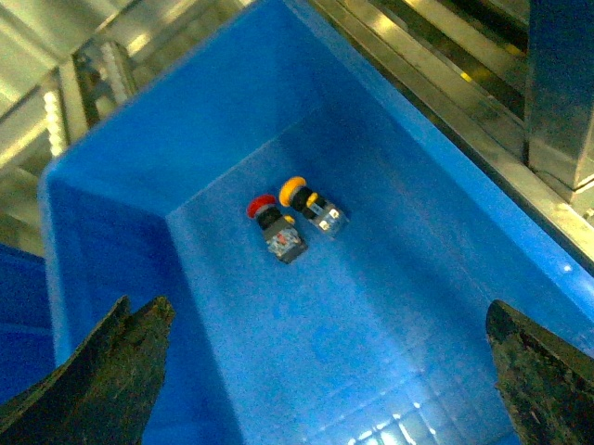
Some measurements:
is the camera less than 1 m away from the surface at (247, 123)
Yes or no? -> Yes.
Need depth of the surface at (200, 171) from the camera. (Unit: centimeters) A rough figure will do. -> About 50 cm.
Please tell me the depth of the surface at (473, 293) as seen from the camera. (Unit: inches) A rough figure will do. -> About 13 in.
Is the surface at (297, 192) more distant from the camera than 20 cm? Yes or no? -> Yes.
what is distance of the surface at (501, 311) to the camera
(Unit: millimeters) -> About 92 mm.
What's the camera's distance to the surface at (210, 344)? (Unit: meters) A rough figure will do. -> About 0.43 m.
